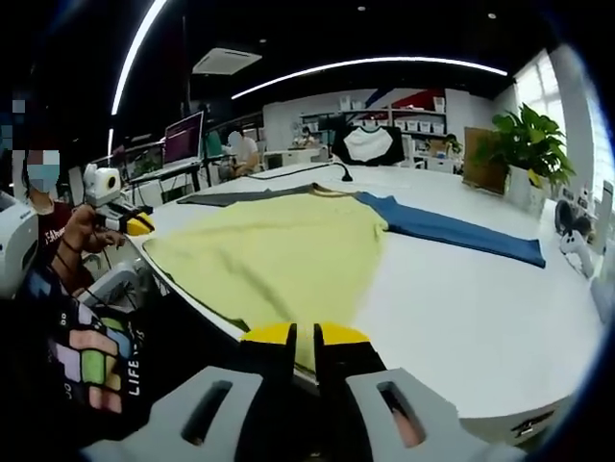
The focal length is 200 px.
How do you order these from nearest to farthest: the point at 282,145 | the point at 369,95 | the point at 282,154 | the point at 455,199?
the point at 455,199 → the point at 282,154 → the point at 369,95 → the point at 282,145

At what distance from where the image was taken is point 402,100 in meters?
3.955

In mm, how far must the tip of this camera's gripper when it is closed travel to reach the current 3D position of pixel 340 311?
37

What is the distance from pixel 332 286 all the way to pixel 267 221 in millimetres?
200

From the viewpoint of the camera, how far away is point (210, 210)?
1.541 ft

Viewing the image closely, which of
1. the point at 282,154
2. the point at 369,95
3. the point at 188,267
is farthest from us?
the point at 369,95

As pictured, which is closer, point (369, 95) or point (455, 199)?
point (455, 199)

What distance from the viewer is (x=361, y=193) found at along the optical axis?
1.530 ft

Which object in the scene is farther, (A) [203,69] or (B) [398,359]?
(A) [203,69]

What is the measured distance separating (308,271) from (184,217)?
1.254 feet

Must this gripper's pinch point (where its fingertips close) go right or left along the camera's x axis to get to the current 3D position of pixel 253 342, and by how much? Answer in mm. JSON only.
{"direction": "left", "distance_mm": 35}

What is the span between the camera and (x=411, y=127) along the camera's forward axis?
12.831ft

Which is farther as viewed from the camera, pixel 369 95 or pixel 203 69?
pixel 369 95

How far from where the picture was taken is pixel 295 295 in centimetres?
18.0

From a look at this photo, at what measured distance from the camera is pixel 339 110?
4875 mm

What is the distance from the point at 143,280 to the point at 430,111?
17.853 feet

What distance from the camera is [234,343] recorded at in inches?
5.53

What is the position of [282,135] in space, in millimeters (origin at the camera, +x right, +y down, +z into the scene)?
(-723, -3120, 6127)

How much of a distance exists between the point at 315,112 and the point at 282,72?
2049 millimetres

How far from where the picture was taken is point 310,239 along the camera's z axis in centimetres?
28.1

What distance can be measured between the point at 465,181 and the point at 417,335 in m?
0.863

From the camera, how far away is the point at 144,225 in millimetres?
280

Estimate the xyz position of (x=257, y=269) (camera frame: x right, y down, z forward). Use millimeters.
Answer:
(-54, 44, 222)

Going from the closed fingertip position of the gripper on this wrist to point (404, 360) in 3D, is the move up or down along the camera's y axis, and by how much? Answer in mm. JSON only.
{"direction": "down", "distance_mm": 34}

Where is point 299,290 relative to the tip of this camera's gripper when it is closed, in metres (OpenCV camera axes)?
(-0.017, 0.001, 0.059)

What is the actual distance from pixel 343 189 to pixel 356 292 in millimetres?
415

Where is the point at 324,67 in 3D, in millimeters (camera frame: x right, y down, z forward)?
(389, -3278, 3117)
